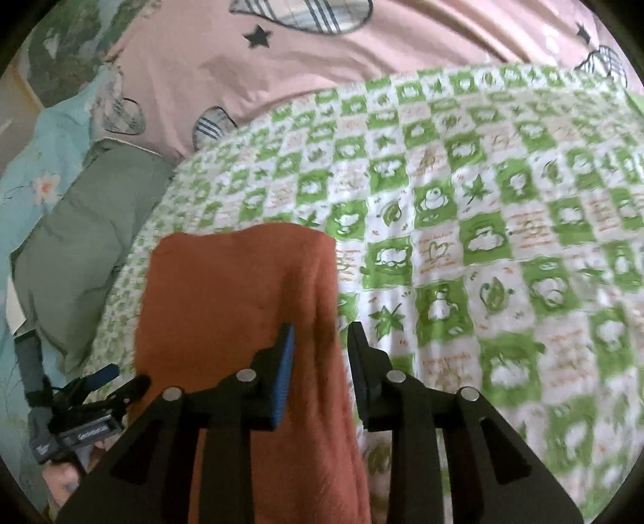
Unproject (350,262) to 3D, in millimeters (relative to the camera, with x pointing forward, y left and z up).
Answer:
(203, -25, 4)

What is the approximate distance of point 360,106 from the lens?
28.3cm

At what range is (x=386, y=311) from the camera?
170mm

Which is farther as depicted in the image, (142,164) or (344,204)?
(142,164)

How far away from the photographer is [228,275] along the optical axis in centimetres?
18.6

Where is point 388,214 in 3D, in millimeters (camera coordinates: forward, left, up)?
(208, -60, 46)

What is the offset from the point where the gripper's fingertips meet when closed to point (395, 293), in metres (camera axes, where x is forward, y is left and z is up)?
(0.045, -0.054, 0.017)

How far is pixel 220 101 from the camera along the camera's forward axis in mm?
352

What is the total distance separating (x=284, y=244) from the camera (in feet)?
0.57

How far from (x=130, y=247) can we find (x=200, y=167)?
233mm

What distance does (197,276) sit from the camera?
0.20 meters

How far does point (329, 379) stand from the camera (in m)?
0.12

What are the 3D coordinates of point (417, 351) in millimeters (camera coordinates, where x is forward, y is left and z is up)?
(141, -61, -53)

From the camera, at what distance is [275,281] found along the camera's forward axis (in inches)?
6.44

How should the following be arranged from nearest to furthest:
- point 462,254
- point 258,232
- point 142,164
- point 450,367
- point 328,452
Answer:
point 328,452
point 450,367
point 462,254
point 258,232
point 142,164

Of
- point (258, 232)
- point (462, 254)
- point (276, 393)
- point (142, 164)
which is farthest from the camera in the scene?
point (142, 164)

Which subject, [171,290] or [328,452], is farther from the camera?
[171,290]

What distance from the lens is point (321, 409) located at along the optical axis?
4.43 inches

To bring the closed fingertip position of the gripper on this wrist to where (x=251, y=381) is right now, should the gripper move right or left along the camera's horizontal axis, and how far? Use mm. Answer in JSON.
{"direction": "left", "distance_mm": 24}

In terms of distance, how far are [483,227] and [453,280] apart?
0.160 ft

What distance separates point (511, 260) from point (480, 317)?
1.84 inches

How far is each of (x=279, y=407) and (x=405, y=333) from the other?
10.7cm

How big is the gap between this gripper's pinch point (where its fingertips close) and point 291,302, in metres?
0.03

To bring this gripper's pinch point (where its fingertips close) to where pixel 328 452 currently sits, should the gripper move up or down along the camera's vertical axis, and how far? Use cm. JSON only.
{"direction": "down", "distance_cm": 5.5}

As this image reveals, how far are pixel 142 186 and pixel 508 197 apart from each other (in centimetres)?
63.3

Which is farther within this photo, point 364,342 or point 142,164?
point 142,164

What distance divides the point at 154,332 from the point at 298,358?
15.0 centimetres
